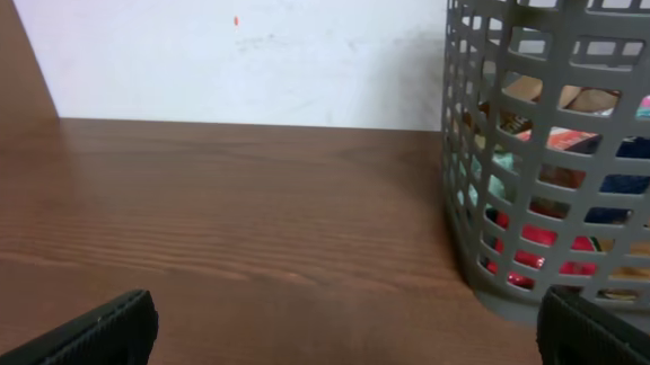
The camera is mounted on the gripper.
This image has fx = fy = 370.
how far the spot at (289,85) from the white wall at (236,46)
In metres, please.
Best guess: 0.100 m.

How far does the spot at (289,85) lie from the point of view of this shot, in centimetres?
It's about 59.7 cm away.

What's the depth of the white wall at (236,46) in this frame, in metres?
Roughly 0.574 m from the viewpoint.

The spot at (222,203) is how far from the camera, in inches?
17.2 in.

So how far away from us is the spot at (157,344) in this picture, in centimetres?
27.7 cm from the camera.

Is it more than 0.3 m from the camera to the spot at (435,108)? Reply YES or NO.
YES.

